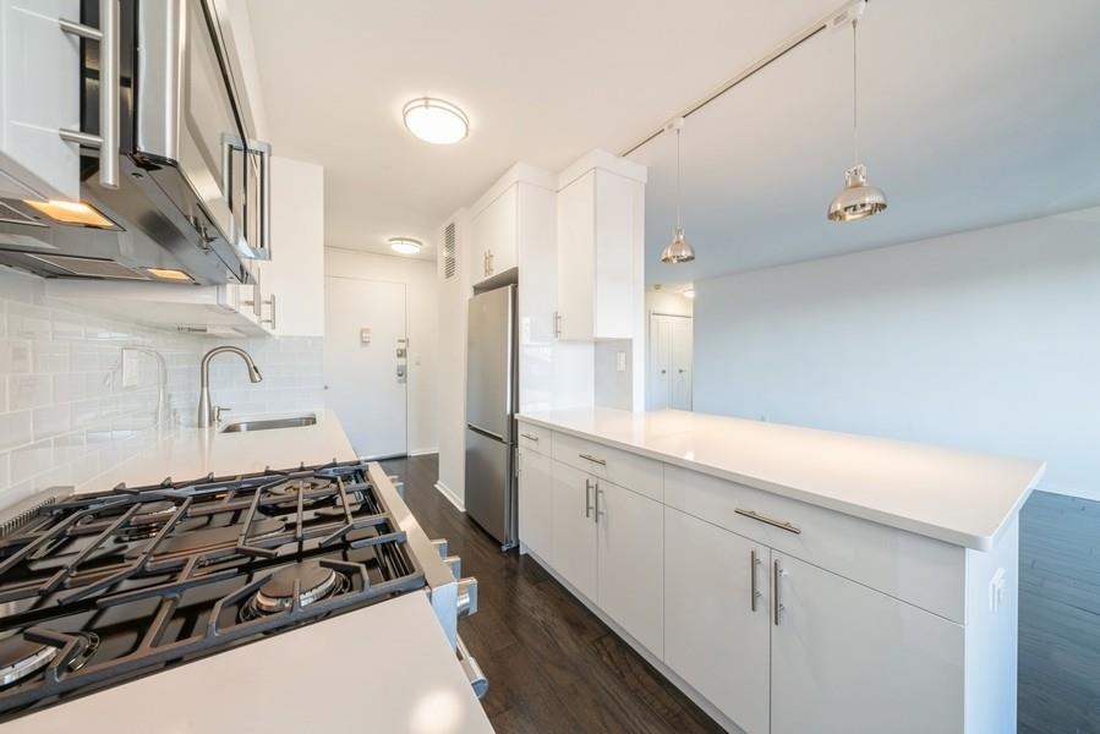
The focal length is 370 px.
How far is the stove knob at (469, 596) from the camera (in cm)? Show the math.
Opposite edges: (468, 576), (467, 615)
Real size ≈ 6.6 cm
Size in the image = √((468 - 467)² + (615 - 576)²) = 39 px
Distance = focal length × real size / size in the image = 370 × 6.6 / 39 = 62.6 cm
